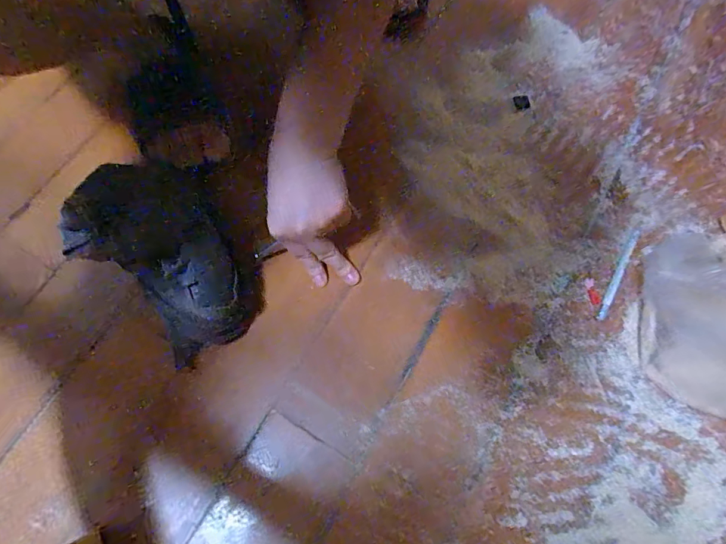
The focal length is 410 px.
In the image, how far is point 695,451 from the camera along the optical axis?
34.2 cm

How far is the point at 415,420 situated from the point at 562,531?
141 millimetres

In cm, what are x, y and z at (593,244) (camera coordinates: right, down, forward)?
(23.0, -2.8, 40.8)

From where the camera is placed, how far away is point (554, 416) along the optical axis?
358mm

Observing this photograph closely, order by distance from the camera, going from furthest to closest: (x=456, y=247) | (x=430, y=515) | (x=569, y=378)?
(x=456, y=247) → (x=569, y=378) → (x=430, y=515)

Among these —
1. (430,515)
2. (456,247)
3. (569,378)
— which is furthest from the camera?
(456,247)

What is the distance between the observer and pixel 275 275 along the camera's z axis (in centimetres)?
41.5

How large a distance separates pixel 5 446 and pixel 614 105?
711mm

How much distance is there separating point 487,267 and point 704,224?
0.223 metres

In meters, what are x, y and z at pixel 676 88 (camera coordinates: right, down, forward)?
(0.362, -0.212, 0.473)

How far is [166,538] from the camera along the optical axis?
13.55 inches

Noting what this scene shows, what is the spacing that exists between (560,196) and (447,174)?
12.2 centimetres

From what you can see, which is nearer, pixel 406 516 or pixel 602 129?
pixel 406 516

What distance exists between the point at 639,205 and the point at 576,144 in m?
0.094

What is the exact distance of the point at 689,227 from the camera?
1.334 feet

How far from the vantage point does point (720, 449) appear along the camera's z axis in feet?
1.120

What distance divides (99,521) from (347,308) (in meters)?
0.278

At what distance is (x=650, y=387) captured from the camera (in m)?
0.360

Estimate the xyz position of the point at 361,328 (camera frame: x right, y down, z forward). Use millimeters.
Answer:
(-1, 55, 397)

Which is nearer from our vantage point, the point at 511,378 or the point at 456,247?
the point at 511,378

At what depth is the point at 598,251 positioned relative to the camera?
40.6cm

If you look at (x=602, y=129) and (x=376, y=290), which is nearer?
(x=376, y=290)

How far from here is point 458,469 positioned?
0.346m
